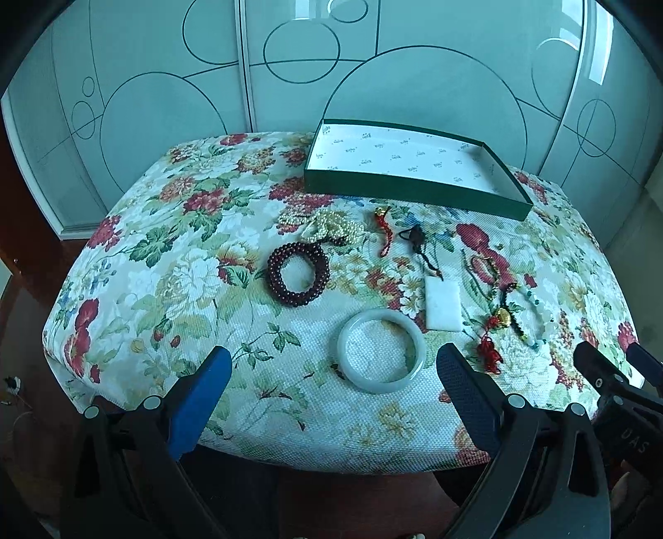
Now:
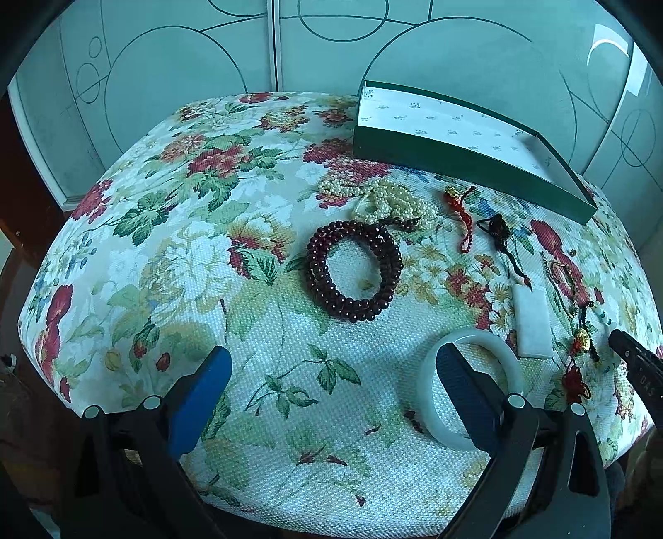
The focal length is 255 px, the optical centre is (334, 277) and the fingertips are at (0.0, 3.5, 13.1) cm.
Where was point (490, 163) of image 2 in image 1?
[418, 184]
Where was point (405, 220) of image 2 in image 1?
[337, 238]
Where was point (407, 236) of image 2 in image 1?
[339, 249]
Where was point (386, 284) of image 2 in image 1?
[317, 282]
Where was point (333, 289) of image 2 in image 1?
[283, 287]
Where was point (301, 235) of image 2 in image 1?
[265, 254]
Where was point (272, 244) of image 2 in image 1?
[246, 262]
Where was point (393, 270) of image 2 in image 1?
[322, 273]
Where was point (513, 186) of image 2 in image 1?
[441, 198]
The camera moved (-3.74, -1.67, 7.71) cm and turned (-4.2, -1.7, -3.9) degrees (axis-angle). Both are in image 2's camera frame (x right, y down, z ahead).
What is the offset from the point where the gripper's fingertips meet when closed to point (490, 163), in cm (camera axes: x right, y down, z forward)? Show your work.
Same point in image 1: (418, 184)
Lens distortion: too large to triangulate
Depth by eye ≈ 19.6 cm
Right of the camera ≈ 15.2 cm
Down from the camera ≈ -11.0 cm
Offset = (right, down, depth) - fingertips = (15.2, -11.0, 19.6) - (0.0, 3.5, 13.1) = (15.2, -14.5, 6.5) cm
Between the fingers? no
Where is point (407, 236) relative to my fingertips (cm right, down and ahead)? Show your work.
Same point in image 1: (339, 249)
Lens distortion: small
With the camera's turn undone = (339, 249) rotated by (4.2, 1.7, 3.9) degrees = (349, 231)
Disparity in x = 349 - 407 = -58 px
Pixels from centre = 349 - 334 = 15 px
Depth = (focal length * move right - pixels from centre * move ahead) / disparity = (255 * (-3.74) - 15 * 7.71) / (-58) = (-953.7 - 115.65) / (-58) = -1069.35 / (-58) = 18.4 cm
Right of the camera ≈ 5.5 cm
Down from the camera ≈ -3.0 cm
Offset = (right, down, depth) - fingertips = (5.5, -3.0, 18.4) - (0.0, 3.5, 13.1) = (5.5, -6.5, 5.3) cm
Between the fingers? no
